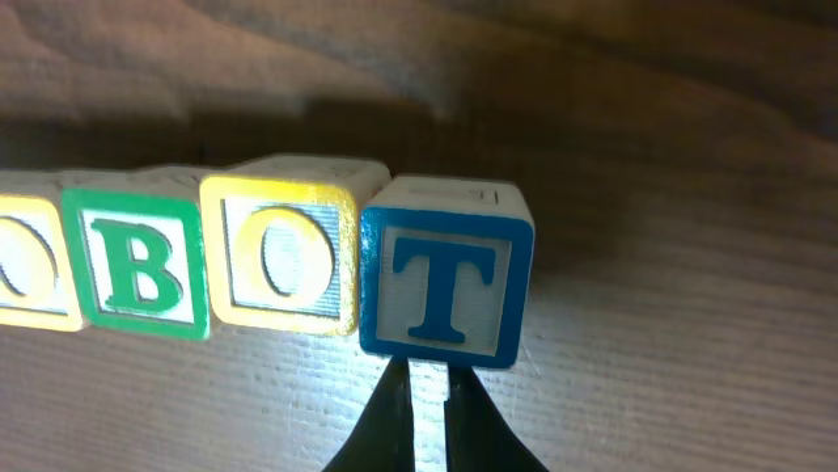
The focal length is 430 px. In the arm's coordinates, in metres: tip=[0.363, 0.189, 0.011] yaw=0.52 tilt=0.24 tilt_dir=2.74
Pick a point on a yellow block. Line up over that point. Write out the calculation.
Yellow block: pixel (39, 306)
Spot straight below the gripper: (426, 345)
Gap right in the picture: about -0.080 m
Gap up in the picture: about 0.019 m
Picture right, in the arm's axes = (cos(yaw), sin(yaw)) = (cos(0.52), sin(0.52)) = (0.868, 0.497)
Picture up, in the arm's axes = (-sin(yaw), cos(yaw)) = (-0.497, 0.868)
Move = gap right * picture right + gap up * picture up = -0.080 * (0.868, 0.497) + 0.019 * (-0.497, 0.868) = (-0.079, -0.023) m
Goal = tip + move = (0.363, 0.189) + (-0.079, -0.023) = (0.284, 0.166) m
Length of the move = sqrt((-0.079)^2 + (-0.023)^2) = 0.082 m
Lined up to begin with (within 0.02 m)? 0.082 >= 0.02, so no
